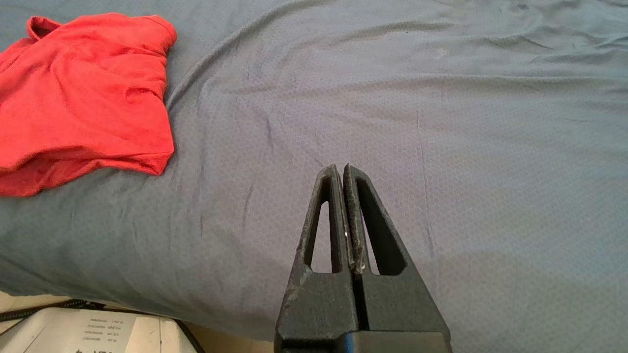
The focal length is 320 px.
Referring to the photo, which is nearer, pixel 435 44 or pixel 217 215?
pixel 217 215

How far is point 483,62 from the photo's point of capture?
417 mm

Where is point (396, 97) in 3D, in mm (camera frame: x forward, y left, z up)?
(392, -100, 100)

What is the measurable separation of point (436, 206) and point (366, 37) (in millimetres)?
265

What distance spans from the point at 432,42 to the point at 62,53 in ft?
1.574

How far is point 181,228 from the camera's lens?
0.314 m

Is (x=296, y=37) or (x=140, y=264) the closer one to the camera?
(x=140, y=264)

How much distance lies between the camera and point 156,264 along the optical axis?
1.006 feet

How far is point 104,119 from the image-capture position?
1.161 feet

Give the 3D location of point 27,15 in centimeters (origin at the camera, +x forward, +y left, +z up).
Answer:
(45.8, 42.1, 23.7)

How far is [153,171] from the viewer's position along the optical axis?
0.335 m

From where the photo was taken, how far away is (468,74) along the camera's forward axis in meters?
0.408

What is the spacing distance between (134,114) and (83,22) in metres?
0.170

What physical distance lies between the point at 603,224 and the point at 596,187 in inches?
1.75

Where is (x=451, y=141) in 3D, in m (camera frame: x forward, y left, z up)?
(0.362, -0.156, 0.042)

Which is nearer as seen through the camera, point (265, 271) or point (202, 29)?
point (265, 271)

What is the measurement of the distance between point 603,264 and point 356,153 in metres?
0.257

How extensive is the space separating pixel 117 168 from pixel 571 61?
58.2cm

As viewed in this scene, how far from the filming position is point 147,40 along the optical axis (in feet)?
1.349

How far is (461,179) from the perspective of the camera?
33.6cm

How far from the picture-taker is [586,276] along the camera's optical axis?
0.942 feet
